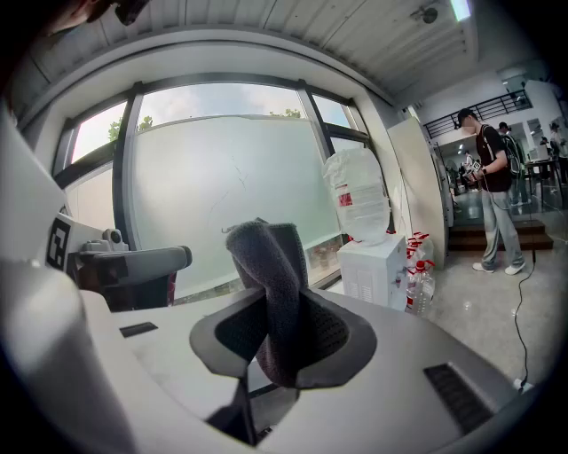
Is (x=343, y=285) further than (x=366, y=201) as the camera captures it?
Yes

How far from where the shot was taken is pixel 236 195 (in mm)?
916

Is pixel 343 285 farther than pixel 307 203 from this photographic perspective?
No

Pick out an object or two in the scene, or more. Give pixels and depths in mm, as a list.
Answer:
- grey cloth [265,258]: 91 mm

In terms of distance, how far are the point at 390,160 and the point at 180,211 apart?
7.478 feet

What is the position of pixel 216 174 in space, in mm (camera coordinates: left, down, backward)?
(483, -357, -862)

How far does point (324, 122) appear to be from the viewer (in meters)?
1.16

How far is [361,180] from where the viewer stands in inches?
21.02

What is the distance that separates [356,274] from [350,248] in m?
0.14

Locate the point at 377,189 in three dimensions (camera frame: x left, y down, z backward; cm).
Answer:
(-41.1, -15.6, -51.8)

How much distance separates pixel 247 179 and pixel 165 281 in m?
0.93

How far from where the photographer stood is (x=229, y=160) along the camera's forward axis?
898mm

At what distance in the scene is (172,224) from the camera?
737 mm

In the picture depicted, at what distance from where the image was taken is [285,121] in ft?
3.62

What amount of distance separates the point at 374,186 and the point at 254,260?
2.063 feet

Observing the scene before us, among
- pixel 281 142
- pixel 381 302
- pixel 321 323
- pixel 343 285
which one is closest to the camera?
pixel 321 323

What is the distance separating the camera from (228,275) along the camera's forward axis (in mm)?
873

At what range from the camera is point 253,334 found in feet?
0.25
